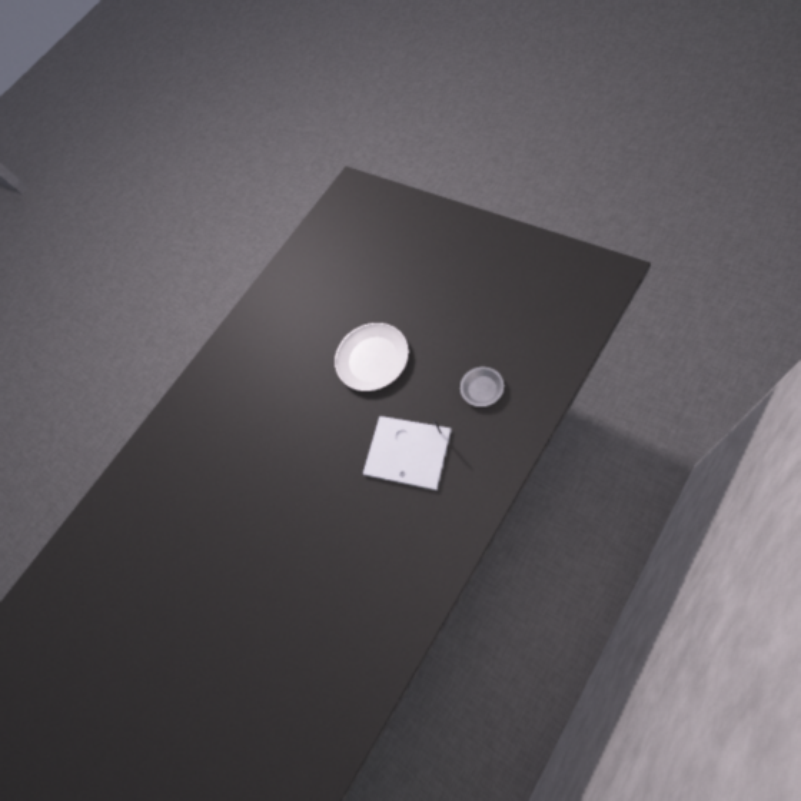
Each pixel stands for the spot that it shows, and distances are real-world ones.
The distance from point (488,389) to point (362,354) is 27 centimetres.
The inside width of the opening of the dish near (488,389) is 7 centimetres.
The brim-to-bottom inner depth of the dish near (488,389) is 1 centimetre.
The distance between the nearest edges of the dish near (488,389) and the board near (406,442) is 6 centimetres.
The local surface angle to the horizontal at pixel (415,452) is 0°.
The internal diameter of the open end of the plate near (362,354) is 14 centimetres.
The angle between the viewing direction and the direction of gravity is 27°.
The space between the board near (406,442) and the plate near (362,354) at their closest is 5 centimetres.
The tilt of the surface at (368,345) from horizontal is 2°.
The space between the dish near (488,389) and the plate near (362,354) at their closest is 11 centimetres.
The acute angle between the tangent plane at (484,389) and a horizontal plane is 0°.
